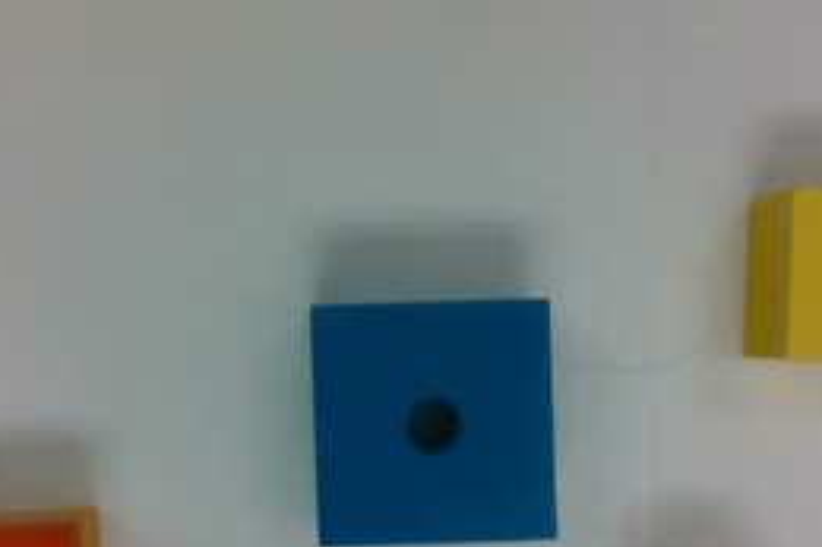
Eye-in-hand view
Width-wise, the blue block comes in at 6.7 centimetres.
